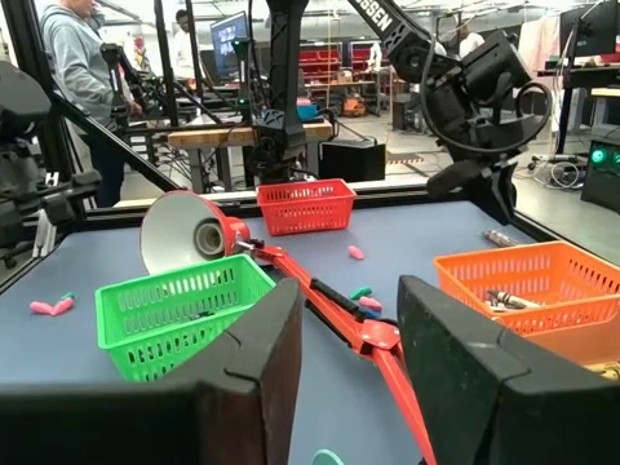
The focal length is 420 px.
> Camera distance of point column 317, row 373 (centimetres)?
35.4 centimetres
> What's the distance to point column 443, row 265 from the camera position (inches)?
16.5 inches
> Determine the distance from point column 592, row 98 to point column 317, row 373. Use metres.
4.613 metres
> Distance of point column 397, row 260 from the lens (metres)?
0.555 metres
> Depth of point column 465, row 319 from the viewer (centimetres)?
7.9 centimetres
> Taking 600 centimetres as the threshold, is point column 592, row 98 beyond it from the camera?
Nope
